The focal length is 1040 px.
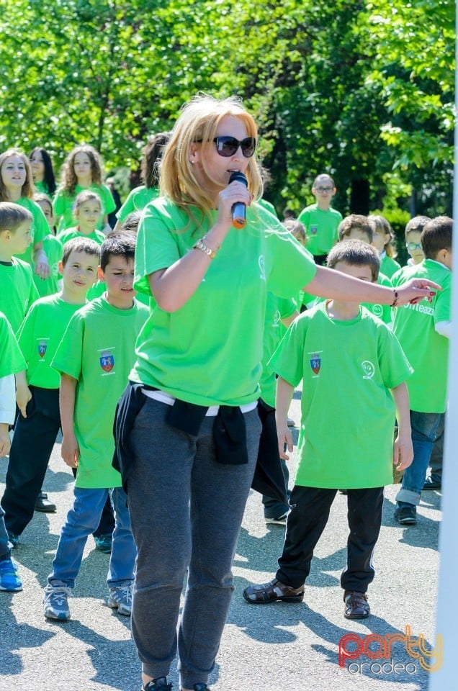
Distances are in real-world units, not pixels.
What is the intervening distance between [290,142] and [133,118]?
5.95m

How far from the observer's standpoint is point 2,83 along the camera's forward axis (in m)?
17.1

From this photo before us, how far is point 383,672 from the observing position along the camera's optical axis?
4156 mm

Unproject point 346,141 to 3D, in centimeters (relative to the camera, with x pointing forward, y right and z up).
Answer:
(2216, 248, 433)

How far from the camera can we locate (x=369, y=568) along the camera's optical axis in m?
4.84

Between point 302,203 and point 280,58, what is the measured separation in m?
3.57

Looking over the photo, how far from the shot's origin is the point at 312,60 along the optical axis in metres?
22.5

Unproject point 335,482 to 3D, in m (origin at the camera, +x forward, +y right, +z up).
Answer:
(4.71, 0.48, -0.62)

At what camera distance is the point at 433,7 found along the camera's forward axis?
41.0ft

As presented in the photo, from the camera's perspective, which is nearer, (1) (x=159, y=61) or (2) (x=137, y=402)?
(2) (x=137, y=402)

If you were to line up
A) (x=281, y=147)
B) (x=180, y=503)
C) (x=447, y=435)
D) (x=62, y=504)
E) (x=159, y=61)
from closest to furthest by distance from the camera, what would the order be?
(x=447, y=435) → (x=180, y=503) → (x=62, y=504) → (x=159, y=61) → (x=281, y=147)

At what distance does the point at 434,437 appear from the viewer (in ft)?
21.7

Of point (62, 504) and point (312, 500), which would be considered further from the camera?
point (62, 504)

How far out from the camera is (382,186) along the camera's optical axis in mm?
24438

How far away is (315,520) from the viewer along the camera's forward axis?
4.84 meters

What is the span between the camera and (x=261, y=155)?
388 cm

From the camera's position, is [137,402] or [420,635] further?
[420,635]

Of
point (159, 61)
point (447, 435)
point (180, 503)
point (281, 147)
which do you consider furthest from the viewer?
point (281, 147)

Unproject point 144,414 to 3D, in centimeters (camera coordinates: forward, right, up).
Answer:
(326, -26, -21)

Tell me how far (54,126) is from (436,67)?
264 inches

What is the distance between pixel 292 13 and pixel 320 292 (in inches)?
803

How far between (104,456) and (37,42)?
544 inches

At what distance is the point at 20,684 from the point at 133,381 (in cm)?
136
